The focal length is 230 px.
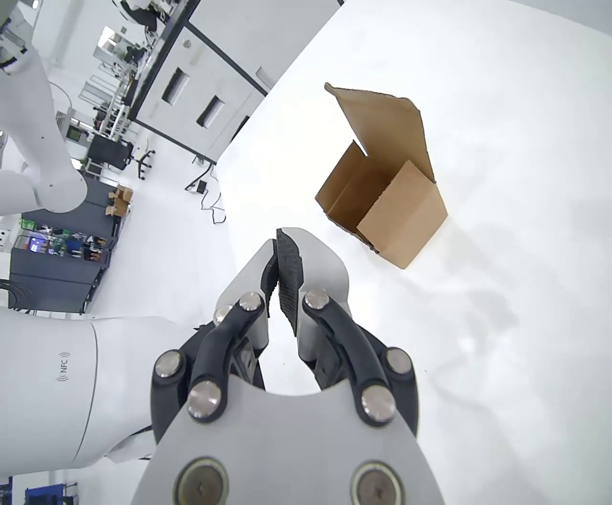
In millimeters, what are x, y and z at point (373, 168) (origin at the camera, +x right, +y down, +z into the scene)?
(81, -82, 252)

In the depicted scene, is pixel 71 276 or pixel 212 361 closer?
pixel 212 361

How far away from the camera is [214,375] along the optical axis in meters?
0.063

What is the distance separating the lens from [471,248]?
0.233 m

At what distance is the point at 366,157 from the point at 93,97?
6.611 m

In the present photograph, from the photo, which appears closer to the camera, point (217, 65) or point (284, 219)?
point (284, 219)

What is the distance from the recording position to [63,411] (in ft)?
0.839

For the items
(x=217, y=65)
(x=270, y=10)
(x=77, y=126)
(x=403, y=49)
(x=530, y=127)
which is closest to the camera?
(x=530, y=127)

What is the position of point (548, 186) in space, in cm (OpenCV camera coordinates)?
(23.8, -5.4, 20.0)

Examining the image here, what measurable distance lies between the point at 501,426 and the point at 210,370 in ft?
0.866

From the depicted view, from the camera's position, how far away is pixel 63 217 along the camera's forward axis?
3111 millimetres

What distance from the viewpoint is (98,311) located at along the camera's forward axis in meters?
3.417

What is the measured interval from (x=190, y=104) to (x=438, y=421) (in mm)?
990

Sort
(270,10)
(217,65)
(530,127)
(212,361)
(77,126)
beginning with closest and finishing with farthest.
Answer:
(212,361) < (530,127) < (270,10) < (217,65) < (77,126)

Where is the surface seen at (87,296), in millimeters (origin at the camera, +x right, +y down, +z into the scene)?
(-3403, 859, 3530)

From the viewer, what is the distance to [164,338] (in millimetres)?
400

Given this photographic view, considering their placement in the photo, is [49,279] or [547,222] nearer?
[547,222]

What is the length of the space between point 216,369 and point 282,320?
0.325 meters

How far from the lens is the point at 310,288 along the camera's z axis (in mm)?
90

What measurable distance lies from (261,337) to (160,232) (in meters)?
2.918

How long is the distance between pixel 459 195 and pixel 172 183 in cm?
307.7

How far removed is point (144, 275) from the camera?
2560 millimetres

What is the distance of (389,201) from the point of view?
0.193m
